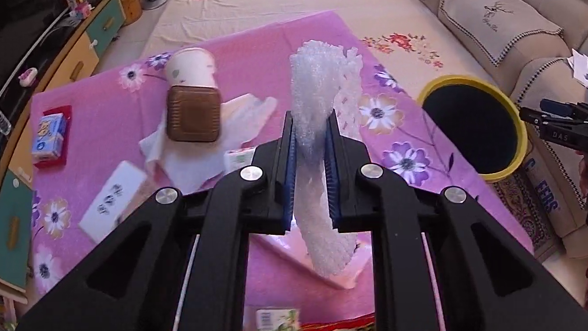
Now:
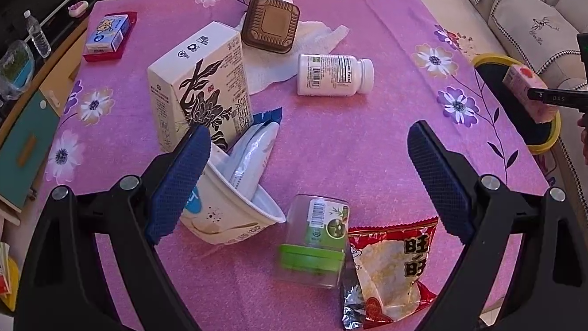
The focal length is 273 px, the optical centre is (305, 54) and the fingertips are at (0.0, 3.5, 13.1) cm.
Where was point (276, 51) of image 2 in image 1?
[204, 142]
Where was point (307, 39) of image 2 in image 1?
[236, 118]
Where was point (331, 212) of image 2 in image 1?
[278, 318]
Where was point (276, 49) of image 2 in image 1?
[204, 141]
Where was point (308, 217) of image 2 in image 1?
[257, 326]
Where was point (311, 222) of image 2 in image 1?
[261, 329]
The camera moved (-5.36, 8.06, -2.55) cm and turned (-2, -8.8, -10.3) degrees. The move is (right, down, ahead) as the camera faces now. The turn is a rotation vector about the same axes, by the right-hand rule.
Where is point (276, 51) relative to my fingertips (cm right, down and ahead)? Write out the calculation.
Same point in image 1: (204, 142)
Lens distortion: too large to triangulate
Depth by eye ≈ 35.5 cm
Right of the camera = (x - centre x) × depth / focal length = (276 - 305) × 35.5 / 273 = -3.8 cm
Down from the camera = (y - centre y) × depth / focal length = (51 - 54) × 35.5 / 273 = -0.4 cm
Offset = (right, down, depth) - fingertips = (-3.8, -0.4, 35.5) - (0.0, 3.5, 13.1) = (-3.8, -3.9, 22.4) cm
Would the fingertips close on that exact spot? no
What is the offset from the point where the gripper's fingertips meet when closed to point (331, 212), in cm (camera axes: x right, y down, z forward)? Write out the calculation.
Same point in image 1: (278, 318)
Lens distortion: too large to triangulate
Depth by eye ≈ 17.1 cm
Right of the camera ≈ 1.8 cm
Down from the camera ≈ 11.3 cm
Offset = (right, down, depth) - fingertips = (1.8, 11.3, 17.1) - (0.0, 3.5, 13.1) = (1.8, 7.8, 4.0) cm
Would the fingertips close on that exact spot? no
